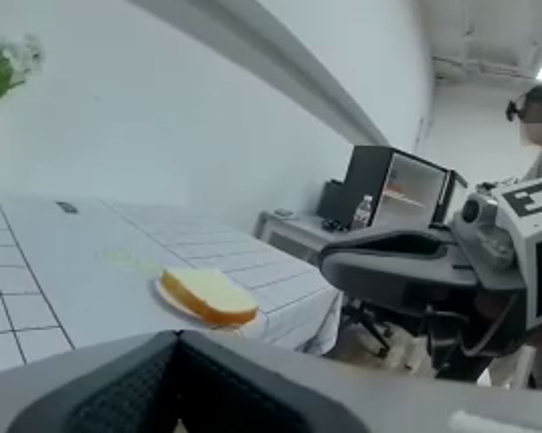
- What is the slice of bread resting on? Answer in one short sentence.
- The slice of bread is resting on a plate.
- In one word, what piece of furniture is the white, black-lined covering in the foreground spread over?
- Table
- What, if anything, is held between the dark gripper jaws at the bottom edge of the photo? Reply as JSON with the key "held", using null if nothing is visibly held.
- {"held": null}
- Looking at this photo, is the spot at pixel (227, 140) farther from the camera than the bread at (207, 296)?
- Yes.
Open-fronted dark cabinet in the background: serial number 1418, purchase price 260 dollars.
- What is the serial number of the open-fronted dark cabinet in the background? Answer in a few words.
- Serial number 1418
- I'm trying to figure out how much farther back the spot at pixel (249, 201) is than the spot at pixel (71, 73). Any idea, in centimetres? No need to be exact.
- 80 centimeters.
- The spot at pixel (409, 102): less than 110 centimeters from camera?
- No.
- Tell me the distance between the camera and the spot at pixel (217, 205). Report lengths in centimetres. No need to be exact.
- 119 centimeters.
